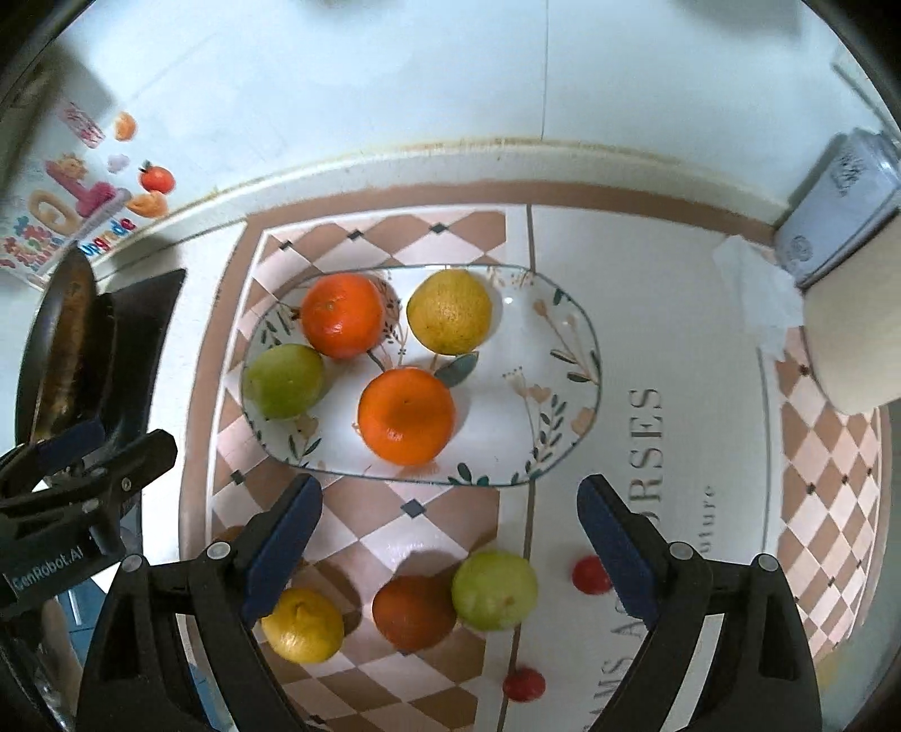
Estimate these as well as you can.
how wide is the lemon, more than 1 inch? yes
The lemon at x=449, y=309 from the green fruit at x=285, y=380, distance? Use inches. Round it. Write numbers in words. five inches
